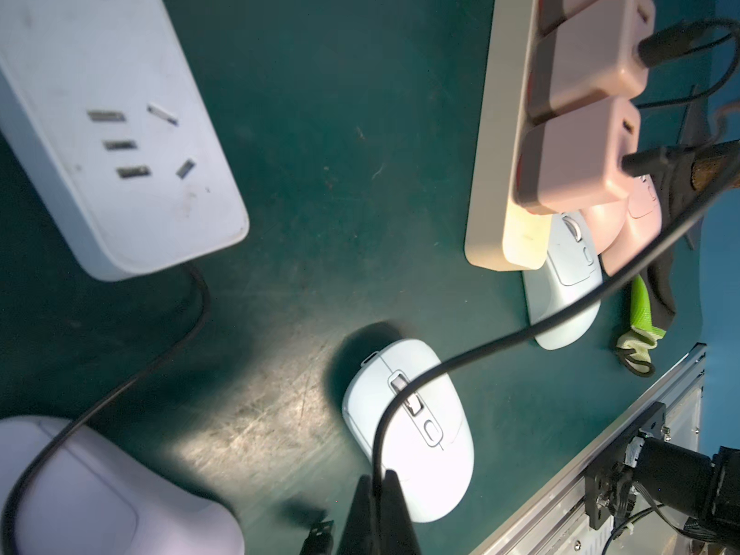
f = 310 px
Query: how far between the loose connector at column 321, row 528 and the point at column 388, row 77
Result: About 21.7cm
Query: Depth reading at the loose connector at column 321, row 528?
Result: About 15.2cm
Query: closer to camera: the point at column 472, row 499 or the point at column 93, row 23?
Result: The point at column 93, row 23
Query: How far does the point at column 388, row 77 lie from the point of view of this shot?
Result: About 16.3cm
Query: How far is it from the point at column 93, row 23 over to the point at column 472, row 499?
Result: About 28.5cm
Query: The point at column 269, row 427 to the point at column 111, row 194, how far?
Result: About 10.3cm
